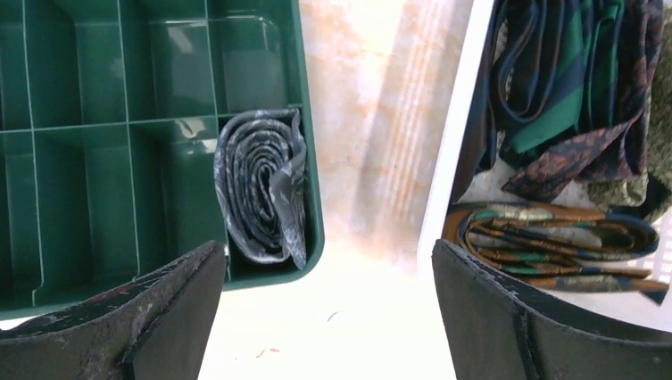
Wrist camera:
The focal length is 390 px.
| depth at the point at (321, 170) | 0.345 metres |
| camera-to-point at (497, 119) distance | 0.324 metres |
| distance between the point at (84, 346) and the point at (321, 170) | 0.285 metres |
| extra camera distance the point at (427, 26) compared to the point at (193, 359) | 0.255 metres |
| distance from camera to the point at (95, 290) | 0.275 metres |
